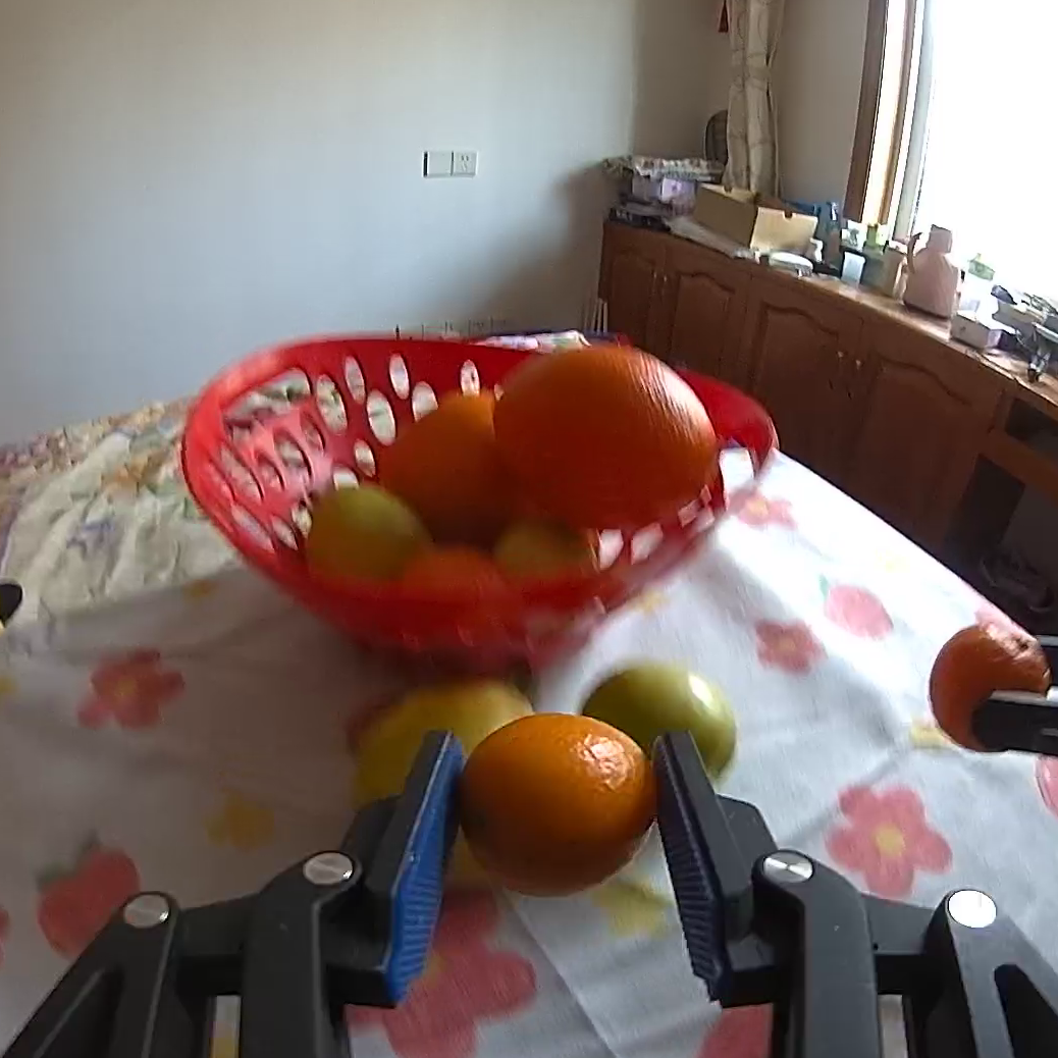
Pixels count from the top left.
Which edge of the image, left or right, should be trimmed inward to remove the small orange at (559, 797) while keeping the yellow fruit at (366, 535)?

right

Trimming the picture from its left side, which would disappear sooner: the small orange at (559, 797) or the yellow fruit at (366, 535)?

the yellow fruit

